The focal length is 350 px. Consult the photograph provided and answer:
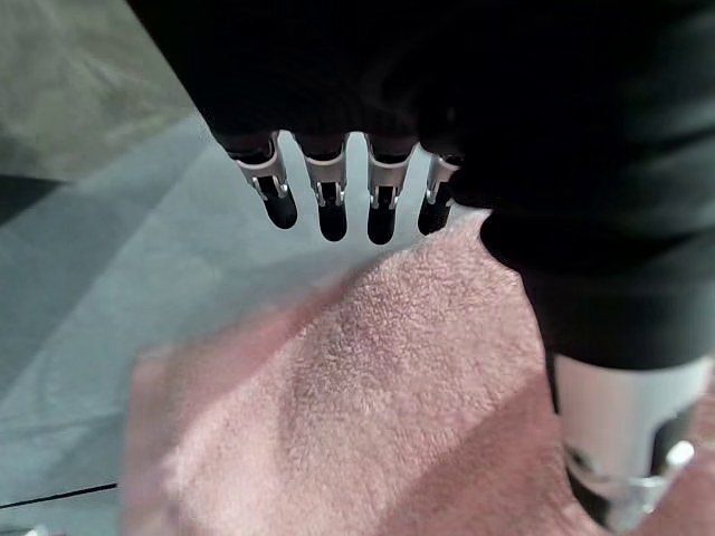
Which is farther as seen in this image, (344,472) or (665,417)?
(344,472)

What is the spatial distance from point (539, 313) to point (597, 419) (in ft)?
0.110

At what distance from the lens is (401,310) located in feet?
0.686

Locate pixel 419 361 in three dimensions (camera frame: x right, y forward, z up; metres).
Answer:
(0.032, 0.207, -0.043)

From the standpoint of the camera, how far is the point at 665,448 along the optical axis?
3.30 inches

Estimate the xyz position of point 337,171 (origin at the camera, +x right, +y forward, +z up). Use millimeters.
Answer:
(-12, 152, 51)

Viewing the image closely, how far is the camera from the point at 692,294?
5.7cm

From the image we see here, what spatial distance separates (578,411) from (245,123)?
111 mm

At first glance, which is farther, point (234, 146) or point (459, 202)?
point (234, 146)

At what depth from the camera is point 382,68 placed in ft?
0.202

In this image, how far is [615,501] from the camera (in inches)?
3.99

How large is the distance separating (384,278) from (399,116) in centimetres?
14.4

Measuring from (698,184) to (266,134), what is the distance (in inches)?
3.82

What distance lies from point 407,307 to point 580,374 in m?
0.130

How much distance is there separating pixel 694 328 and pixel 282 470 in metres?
0.213

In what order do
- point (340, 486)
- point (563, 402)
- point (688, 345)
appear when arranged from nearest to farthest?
point (688, 345), point (563, 402), point (340, 486)

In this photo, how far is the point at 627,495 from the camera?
98mm

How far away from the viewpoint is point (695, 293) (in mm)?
57

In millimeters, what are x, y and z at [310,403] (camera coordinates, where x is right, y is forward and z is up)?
(-34, 216, -71)

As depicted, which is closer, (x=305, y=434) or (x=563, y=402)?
(x=563, y=402)

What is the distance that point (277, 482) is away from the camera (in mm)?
212

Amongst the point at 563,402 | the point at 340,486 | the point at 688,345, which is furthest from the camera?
the point at 340,486

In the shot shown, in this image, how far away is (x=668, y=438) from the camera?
0.268 feet
